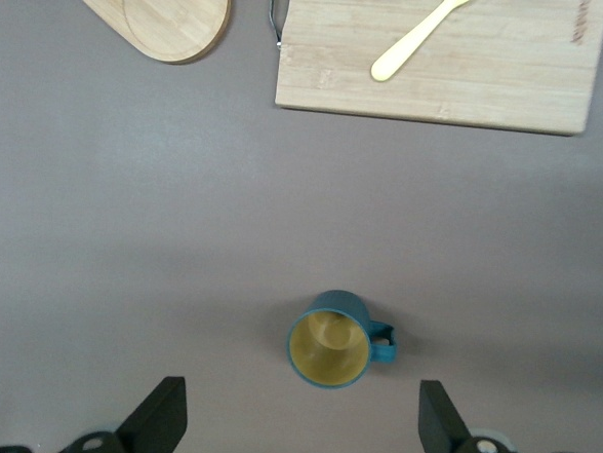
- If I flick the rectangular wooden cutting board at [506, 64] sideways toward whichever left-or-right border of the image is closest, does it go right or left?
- Right
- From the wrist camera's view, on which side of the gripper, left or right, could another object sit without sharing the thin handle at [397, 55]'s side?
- Left
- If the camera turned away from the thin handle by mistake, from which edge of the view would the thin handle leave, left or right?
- Right
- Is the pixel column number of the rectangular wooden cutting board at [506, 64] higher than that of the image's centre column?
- Yes
